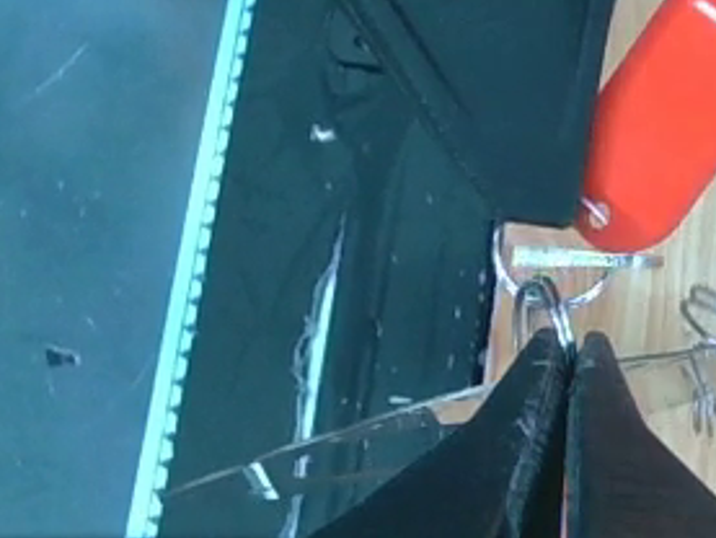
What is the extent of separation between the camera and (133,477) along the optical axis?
1.577ft

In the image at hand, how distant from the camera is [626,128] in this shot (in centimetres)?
15.0

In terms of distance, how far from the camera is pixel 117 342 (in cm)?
49.2

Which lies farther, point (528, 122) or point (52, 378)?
point (52, 378)

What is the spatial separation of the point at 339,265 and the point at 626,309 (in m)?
0.12

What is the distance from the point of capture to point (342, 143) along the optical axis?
0.48 m

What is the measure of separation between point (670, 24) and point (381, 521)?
85 millimetres

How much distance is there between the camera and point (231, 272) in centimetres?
48.4

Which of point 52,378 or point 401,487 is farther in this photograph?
point 52,378

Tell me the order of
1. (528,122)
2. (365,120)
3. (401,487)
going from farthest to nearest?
(365,120), (528,122), (401,487)

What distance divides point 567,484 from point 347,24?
1.339 feet

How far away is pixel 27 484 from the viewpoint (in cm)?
49.0

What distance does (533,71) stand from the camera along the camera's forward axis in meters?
0.15

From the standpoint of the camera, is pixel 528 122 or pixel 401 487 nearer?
pixel 401 487

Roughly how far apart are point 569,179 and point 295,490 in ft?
1.09

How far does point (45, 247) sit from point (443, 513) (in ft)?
1.45

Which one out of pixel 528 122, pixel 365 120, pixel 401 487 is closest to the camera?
pixel 401 487

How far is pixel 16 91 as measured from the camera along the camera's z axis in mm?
522

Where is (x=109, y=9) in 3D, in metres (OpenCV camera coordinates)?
(-0.105, -0.115, 0.520)

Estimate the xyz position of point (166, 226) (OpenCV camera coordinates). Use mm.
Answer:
(-76, -19, 496)

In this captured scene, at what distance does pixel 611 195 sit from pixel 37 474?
383 mm

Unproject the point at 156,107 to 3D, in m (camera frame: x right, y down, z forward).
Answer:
(-0.083, -0.070, 0.506)

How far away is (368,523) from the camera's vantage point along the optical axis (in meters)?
0.09
